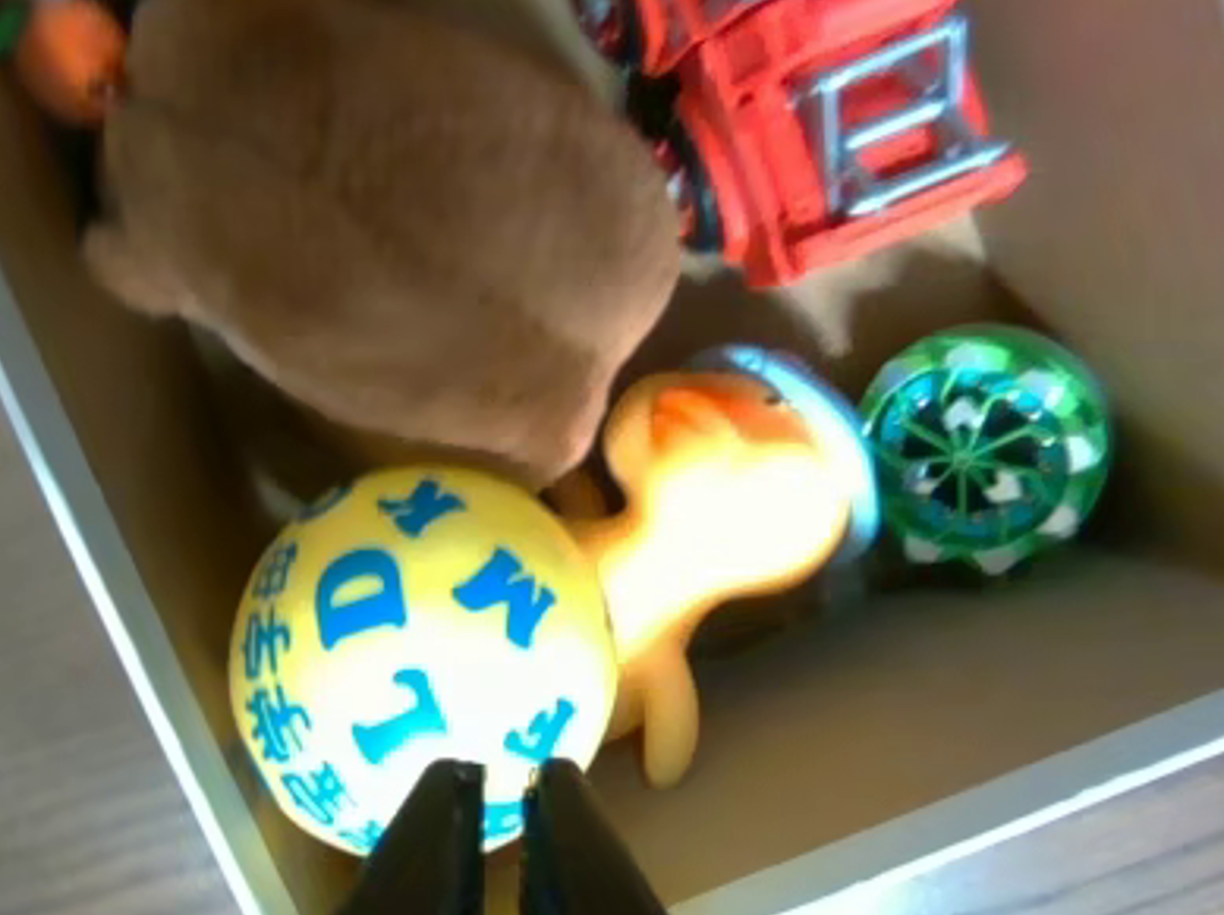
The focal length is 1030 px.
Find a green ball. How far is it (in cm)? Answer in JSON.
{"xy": [992, 448], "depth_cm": 22.2}
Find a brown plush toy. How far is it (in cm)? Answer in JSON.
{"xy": [385, 199], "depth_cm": 15.4}
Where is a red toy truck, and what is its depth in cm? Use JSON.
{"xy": [794, 73], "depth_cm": 17.6}
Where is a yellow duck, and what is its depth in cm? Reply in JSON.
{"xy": [734, 514], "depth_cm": 19.3}
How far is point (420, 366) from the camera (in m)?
0.160
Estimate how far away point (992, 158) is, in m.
0.179
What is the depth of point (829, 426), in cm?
19.5
